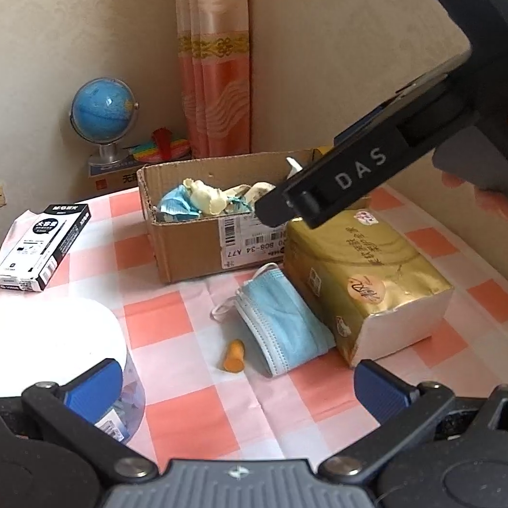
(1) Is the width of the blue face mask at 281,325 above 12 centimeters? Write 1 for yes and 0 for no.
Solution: 0
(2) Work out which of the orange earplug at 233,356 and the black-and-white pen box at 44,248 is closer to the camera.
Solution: The orange earplug.
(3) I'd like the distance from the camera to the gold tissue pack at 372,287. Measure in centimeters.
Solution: 25.1 centimeters.
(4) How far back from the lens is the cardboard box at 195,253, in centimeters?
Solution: 32.8 centimeters.
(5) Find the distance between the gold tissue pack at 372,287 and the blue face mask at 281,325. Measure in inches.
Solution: 3.0 inches.
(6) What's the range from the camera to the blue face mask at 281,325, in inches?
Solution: 10.7 inches.
